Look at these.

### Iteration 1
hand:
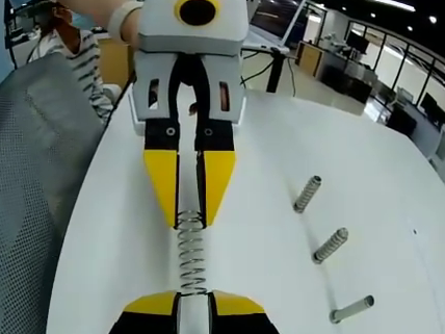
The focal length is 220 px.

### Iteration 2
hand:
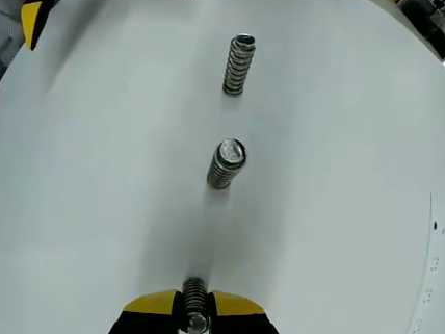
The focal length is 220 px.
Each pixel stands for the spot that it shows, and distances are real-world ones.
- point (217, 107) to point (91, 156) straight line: 10 cm
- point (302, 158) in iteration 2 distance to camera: 17 cm
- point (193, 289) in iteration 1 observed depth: 11 cm
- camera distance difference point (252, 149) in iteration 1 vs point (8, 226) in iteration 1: 23 cm
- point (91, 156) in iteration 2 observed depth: 15 cm
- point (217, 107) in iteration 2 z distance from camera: 17 cm
